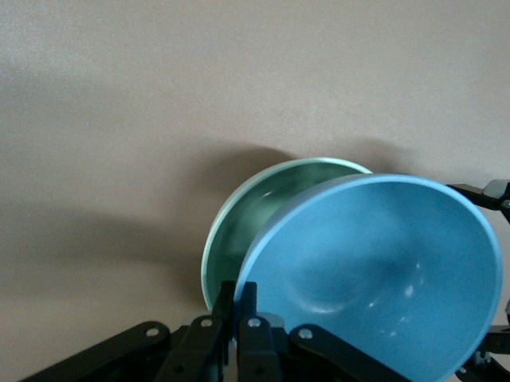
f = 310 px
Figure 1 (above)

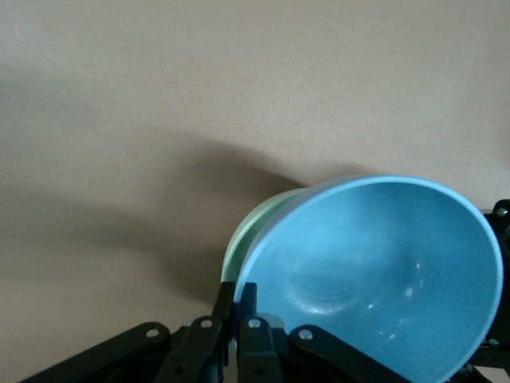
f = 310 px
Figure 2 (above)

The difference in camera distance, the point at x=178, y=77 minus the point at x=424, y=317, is 3.5 cm.
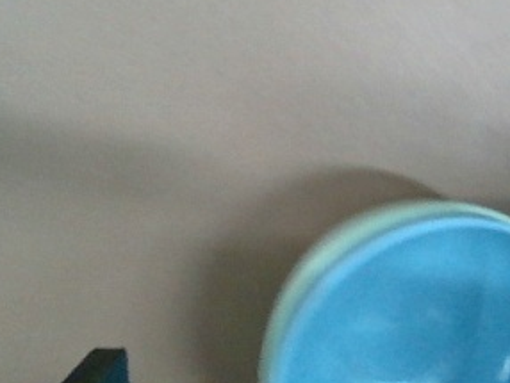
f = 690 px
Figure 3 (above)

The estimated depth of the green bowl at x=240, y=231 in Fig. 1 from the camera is 21.6 cm.
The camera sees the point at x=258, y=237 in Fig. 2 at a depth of 14.3 cm.
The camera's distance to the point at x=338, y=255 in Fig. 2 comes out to 19.5 cm.
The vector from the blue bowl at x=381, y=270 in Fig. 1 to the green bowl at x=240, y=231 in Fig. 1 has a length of 9.6 cm.
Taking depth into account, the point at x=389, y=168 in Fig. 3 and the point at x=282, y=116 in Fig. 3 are 5.4 cm apart.
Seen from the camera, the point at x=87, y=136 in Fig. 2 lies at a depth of 21.1 cm.
